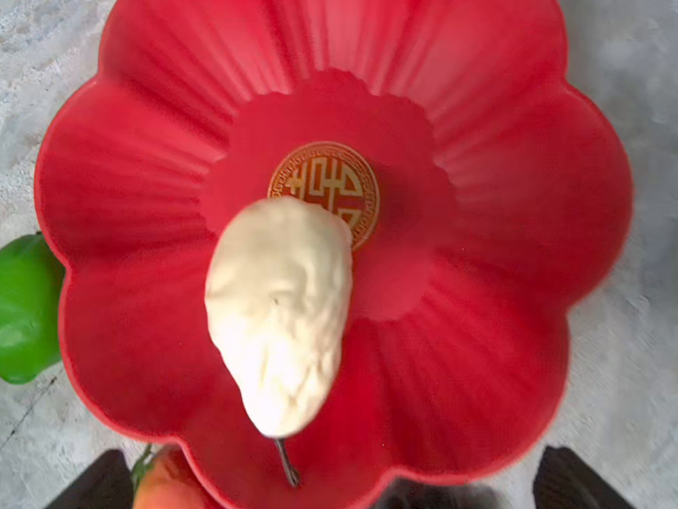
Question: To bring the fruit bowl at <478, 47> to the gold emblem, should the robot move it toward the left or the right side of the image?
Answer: left

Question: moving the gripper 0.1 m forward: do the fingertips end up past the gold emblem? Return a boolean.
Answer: false

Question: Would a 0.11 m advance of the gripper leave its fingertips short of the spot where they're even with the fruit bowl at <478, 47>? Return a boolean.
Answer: true

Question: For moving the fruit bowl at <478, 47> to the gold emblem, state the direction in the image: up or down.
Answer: down

